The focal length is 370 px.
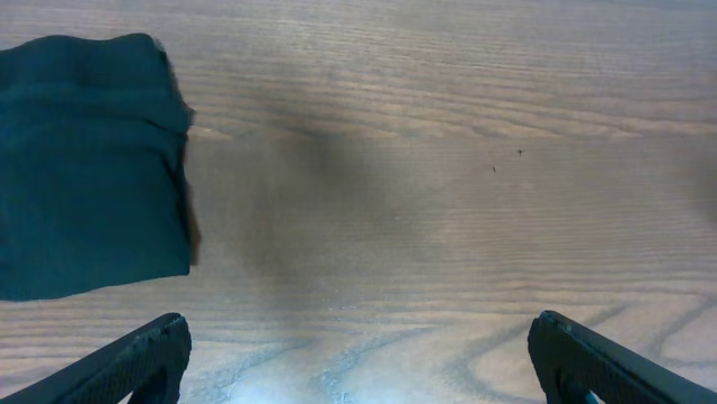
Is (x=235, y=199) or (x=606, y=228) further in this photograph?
(x=606, y=228)

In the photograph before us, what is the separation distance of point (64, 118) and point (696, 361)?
58.6 cm

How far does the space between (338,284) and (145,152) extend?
0.190 m

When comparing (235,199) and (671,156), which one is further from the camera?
(671,156)

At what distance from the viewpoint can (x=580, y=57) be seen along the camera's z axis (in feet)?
1.428

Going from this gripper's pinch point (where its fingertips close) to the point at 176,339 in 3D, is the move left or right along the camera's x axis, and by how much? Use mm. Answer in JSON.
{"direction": "left", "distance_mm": 45}

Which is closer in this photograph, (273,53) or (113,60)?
(113,60)

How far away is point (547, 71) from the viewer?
42.0 centimetres

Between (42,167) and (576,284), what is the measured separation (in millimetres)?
453

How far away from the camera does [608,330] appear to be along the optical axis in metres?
0.337

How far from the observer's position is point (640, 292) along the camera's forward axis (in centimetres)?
35.4

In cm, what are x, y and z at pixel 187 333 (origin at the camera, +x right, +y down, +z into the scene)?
(-4.6, 3.5, 9.6)

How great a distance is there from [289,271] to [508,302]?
19.9cm

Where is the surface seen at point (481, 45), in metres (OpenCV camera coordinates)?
(0.137, -0.181, 0.417)

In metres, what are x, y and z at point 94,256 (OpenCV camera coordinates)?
(-0.187, 0.038, 0.253)

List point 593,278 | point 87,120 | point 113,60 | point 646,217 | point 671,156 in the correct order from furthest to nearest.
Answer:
1. point 671,156
2. point 646,217
3. point 593,278
4. point 113,60
5. point 87,120

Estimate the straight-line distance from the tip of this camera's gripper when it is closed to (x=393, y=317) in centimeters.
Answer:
22.7

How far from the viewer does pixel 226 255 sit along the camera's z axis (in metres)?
0.305

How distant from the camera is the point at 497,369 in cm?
31.1

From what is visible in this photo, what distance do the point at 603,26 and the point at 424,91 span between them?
0.272 m

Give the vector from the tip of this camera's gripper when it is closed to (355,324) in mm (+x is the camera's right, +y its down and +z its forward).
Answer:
(-4, 69, 209)

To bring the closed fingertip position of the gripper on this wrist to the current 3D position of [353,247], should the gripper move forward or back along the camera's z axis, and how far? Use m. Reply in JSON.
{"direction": "forward", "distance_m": 0.229}

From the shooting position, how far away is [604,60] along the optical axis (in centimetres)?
44.0

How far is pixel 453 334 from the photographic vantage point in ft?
1.031

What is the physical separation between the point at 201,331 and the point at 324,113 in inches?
8.73

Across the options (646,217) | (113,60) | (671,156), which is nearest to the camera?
(113,60)

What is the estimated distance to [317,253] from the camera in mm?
318
